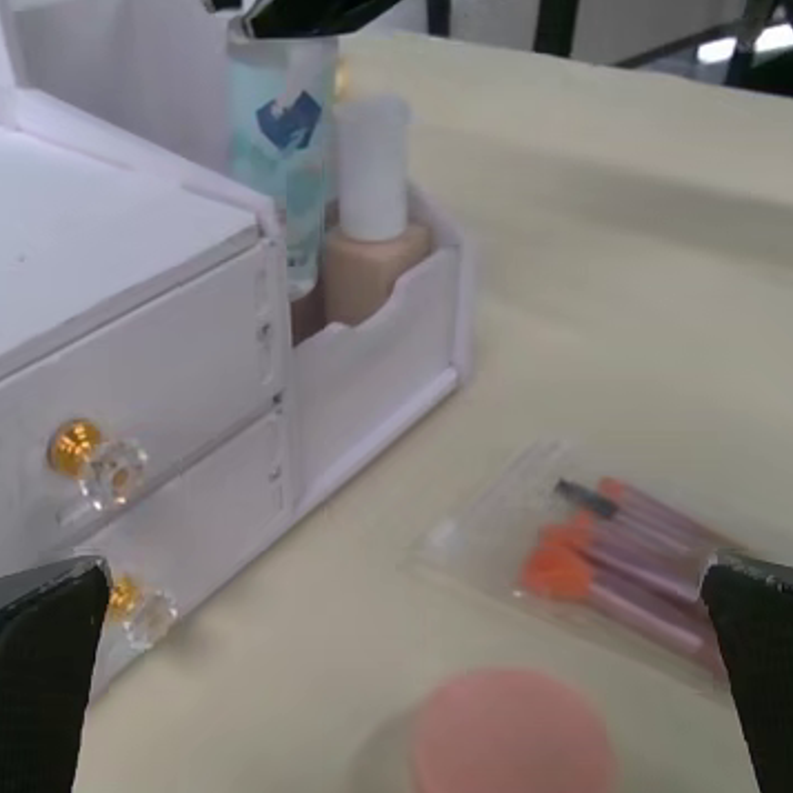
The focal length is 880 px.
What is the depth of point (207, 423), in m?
0.242
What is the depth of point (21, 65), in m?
0.280
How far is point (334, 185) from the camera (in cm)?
32.2
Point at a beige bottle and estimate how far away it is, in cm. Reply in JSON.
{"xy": [374, 247], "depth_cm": 31.9}
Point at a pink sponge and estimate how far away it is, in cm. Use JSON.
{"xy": [512, 754], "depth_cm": 23.6}
